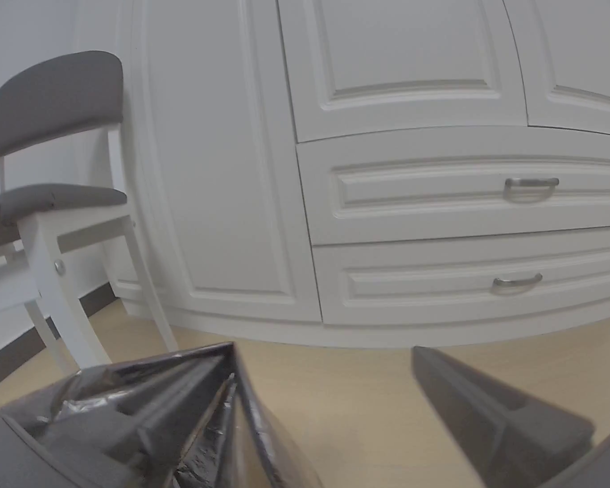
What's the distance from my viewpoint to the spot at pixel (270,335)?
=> 55.6 cm
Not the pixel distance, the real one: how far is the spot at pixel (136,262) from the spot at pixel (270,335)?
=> 36.7 cm
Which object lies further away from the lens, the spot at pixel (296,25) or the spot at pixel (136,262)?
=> the spot at pixel (136,262)
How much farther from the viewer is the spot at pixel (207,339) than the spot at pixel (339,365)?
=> 13.4 cm
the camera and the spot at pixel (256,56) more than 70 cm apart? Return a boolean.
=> false
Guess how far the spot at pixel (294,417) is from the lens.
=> 36.0 cm
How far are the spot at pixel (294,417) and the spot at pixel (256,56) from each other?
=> 64.6 cm
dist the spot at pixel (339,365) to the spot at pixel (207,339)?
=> 37.2 cm
